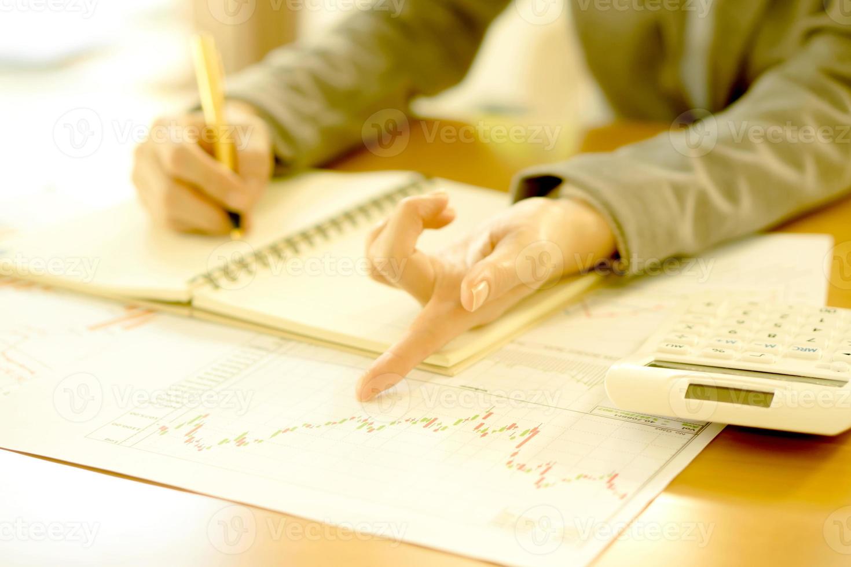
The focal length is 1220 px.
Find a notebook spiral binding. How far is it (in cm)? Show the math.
Pixel: (306, 237)
Opposite edges: (192, 288), (430, 183)
Span in pixels = sqrt((430 - 192)^2 + (288 - 183)^2) = 260 px
Actual span ≈ 15.0 cm
Depth = focal length * actual span / span in pixels = 1220 * 15.0 / 260 = 70.4 cm
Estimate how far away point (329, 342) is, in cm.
59.1
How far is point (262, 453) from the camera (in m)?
0.500
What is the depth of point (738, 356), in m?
0.520
